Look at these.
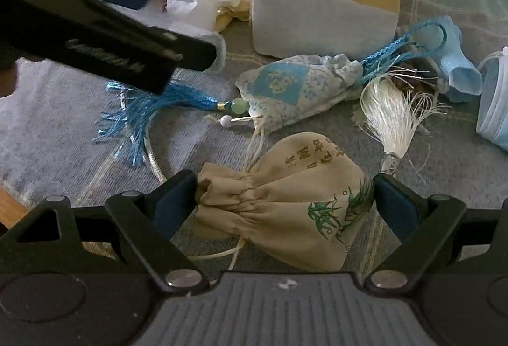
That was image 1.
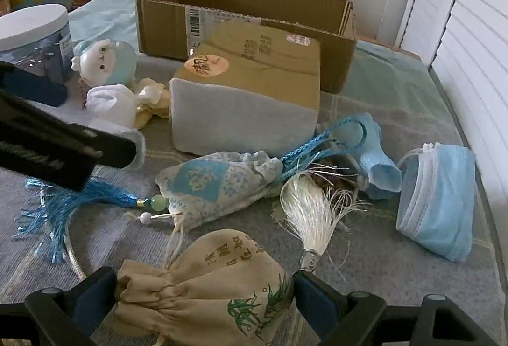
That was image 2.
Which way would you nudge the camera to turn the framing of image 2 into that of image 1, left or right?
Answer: left
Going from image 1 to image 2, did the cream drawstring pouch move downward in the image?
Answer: yes
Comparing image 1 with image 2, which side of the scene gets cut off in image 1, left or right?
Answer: right
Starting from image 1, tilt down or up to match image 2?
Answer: up
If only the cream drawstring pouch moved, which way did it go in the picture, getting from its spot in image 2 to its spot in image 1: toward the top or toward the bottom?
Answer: toward the top
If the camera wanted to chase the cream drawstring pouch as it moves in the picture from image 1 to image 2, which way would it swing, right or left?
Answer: left
